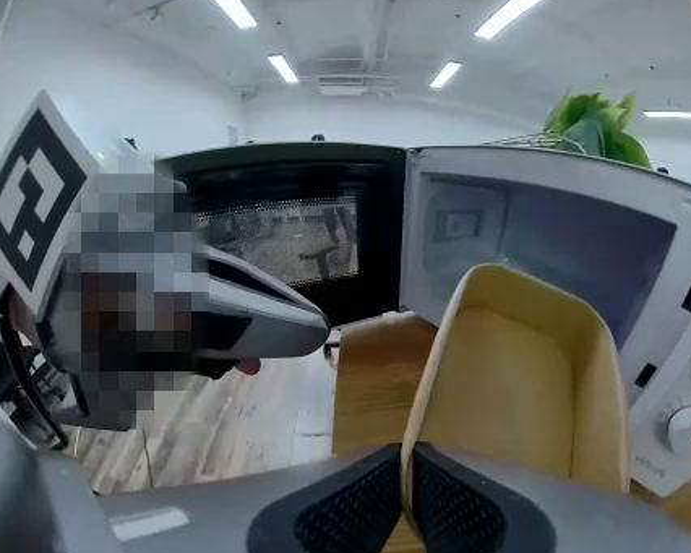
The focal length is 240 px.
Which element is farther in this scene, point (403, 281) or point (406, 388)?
point (403, 281)

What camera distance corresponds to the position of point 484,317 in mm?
154

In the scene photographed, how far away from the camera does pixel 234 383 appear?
1.338m

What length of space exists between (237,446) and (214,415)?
0.259 meters

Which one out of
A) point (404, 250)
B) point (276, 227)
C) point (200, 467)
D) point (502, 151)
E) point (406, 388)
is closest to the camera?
point (502, 151)

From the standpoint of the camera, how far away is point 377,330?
14.17 inches

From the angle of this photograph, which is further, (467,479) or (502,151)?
(502,151)

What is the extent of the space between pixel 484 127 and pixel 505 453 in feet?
20.711

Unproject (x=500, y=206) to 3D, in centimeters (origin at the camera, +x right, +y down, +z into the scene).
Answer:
(29.6, -15.1, 42.6)

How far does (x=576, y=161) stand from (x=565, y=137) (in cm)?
12.0

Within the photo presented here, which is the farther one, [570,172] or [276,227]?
[276,227]

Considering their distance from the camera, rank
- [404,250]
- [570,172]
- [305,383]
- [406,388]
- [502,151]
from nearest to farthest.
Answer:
[570,172], [502,151], [406,388], [404,250], [305,383]

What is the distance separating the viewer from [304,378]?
1.361m

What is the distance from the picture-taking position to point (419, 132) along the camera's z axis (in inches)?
195.91

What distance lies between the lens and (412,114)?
491.8cm

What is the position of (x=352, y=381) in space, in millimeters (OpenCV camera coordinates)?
(5, 121, 270)

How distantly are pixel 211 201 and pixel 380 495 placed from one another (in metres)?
0.291

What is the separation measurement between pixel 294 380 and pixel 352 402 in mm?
1236

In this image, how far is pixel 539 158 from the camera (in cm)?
16.5

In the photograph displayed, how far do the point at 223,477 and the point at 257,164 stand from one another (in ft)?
3.738

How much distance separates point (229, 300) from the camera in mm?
112

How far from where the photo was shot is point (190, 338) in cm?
10.6

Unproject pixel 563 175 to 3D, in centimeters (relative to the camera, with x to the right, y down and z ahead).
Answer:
(17.0, -9.3, 15.0)
